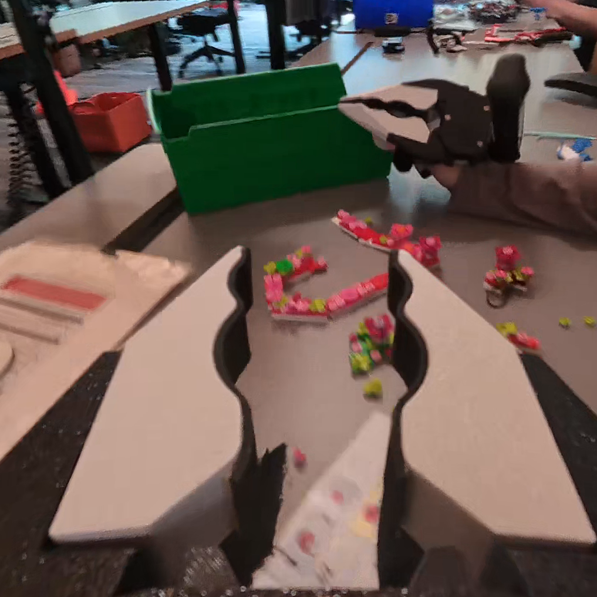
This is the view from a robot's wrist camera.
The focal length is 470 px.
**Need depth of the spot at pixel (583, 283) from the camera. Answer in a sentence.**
It's about 0.409 metres away.

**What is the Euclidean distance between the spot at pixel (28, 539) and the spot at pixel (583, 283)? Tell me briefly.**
Close to 0.454 metres.

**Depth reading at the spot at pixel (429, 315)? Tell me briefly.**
0.103 metres.

